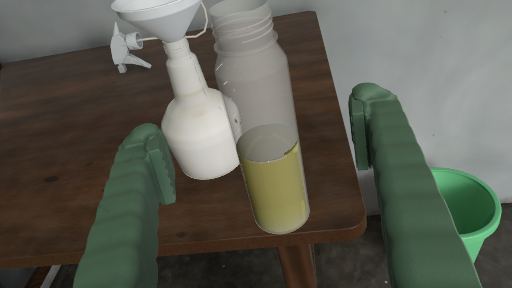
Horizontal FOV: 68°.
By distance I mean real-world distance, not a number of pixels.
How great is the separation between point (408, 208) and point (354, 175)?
13.79 inches

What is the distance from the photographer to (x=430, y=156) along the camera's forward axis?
1.215 m

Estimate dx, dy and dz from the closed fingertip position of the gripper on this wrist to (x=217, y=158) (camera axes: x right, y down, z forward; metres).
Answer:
(-0.050, 0.023, 0.238)

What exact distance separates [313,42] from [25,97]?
639 millimetres

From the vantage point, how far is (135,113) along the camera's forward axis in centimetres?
68.3

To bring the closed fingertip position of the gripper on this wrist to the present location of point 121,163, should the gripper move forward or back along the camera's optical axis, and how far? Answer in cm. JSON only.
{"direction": "back", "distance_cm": 4.2}

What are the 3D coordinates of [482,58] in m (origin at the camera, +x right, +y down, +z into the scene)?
(0.602, -0.227, 1.012)

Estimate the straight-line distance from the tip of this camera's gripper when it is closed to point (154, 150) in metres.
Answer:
0.066

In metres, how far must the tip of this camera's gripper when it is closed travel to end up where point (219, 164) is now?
0.252

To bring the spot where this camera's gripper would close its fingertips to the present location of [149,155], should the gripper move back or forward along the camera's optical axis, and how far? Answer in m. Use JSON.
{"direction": "back", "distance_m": 0.037}

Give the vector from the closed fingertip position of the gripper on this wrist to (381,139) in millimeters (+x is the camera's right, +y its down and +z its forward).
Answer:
(51, 3, -74)

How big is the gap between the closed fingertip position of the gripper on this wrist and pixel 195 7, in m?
0.214

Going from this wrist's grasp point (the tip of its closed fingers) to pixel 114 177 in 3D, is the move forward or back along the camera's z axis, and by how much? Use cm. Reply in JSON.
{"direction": "back", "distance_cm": 5.6}

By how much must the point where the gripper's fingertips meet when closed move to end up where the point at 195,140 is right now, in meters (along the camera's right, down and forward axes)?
(-0.073, 0.001, 0.215)

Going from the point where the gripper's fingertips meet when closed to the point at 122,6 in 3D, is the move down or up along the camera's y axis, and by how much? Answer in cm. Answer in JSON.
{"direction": "up", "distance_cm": 14.4}

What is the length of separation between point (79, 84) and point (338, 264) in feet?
3.089

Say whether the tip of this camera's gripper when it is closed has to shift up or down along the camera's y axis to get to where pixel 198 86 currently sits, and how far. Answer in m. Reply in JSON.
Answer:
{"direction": "up", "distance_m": 0.063}

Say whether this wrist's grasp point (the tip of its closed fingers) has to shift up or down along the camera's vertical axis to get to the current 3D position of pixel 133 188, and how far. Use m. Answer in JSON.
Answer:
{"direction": "down", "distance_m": 0.024}

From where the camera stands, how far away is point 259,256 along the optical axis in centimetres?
133.8

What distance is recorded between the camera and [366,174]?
1272 mm
